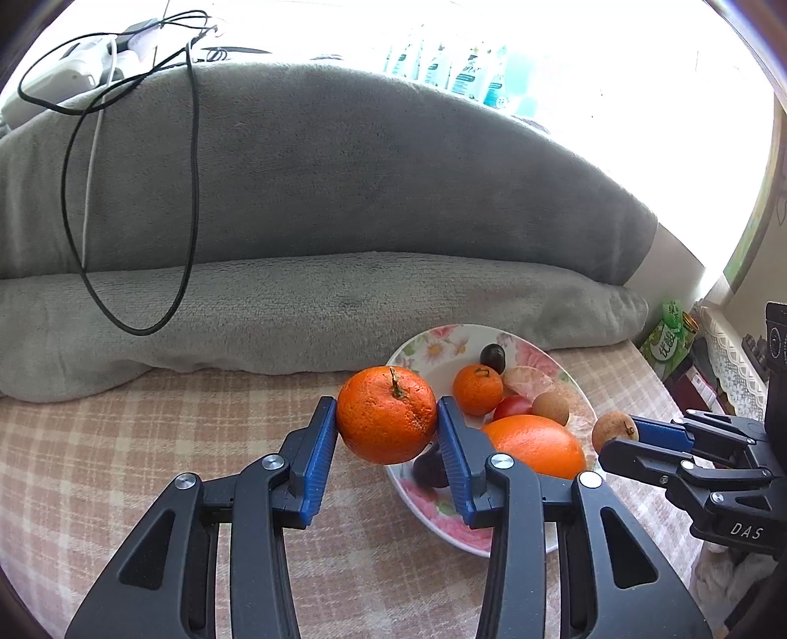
**How long would a straight line from the flowered plate near (436, 353) to the orange near (386, 409) be?**
12.2 cm.

**Tell me the width of the orange near (386, 409) in the real world.**
3.8 cm.

**Range to the flowered plate near (436, 353)?**
22.1 cm.

**please estimate depth for the orange near (386, 409)**
10.5 cm.

